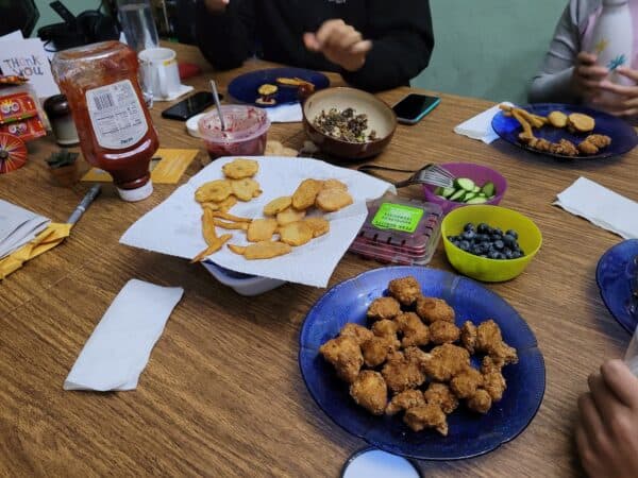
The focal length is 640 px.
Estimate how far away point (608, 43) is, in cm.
106.8
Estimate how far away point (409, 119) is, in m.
1.11
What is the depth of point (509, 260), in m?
0.73
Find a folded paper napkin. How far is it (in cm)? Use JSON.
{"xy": [123, 338], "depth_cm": 70.3}
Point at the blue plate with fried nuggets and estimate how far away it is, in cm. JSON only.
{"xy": [429, 356], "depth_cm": 65.6}
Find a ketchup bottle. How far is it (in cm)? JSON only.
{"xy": [110, 114], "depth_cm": 84.0}
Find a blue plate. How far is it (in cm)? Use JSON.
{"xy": [463, 420], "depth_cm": 61.7}
